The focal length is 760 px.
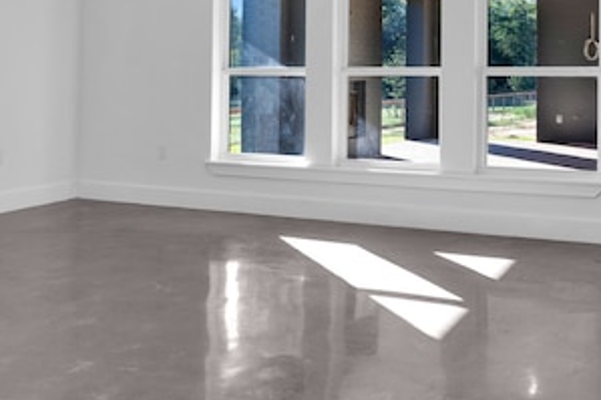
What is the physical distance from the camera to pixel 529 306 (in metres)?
3.54

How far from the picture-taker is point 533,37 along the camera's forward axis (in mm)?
5103

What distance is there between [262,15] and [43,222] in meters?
2.35

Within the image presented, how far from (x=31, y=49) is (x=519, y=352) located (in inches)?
196

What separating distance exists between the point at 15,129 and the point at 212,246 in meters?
2.43

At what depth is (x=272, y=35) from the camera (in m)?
6.18

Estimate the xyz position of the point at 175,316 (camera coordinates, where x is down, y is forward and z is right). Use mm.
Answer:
(502, 3459, -541)

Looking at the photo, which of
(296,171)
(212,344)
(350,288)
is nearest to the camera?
(212,344)

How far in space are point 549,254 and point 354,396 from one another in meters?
2.47

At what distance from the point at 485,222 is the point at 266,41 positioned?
2.35 meters

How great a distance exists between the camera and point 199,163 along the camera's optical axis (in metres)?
6.40

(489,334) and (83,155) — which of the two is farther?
(83,155)

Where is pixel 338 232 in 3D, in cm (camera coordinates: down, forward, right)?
(22, 535, 27)

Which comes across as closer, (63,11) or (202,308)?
(202,308)

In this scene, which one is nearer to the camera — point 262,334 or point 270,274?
point 262,334

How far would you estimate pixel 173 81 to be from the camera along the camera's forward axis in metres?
6.46

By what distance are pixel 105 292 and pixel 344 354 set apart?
145 centimetres

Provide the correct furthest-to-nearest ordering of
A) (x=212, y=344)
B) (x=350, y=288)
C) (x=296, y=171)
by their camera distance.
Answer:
(x=296, y=171) → (x=350, y=288) → (x=212, y=344)

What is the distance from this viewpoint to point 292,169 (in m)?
5.94

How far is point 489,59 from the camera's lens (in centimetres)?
526

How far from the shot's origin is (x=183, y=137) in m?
6.45

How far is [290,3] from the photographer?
238 inches

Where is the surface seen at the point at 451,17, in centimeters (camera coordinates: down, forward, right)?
(-130, 525, 107)
